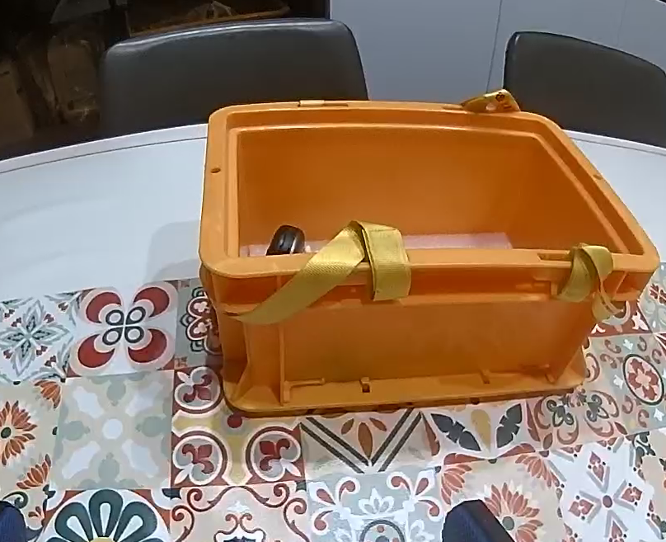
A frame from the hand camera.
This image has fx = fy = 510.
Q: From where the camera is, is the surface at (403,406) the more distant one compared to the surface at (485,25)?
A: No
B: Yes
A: A: No
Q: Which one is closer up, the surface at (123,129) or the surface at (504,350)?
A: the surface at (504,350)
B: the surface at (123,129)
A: A: the surface at (504,350)
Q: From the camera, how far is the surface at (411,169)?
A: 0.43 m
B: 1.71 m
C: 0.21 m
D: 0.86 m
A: A: 0.43 m
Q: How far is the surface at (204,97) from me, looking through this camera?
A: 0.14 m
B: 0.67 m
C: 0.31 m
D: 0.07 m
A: B: 0.67 m
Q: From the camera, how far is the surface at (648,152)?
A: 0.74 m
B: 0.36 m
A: A: 0.74 m
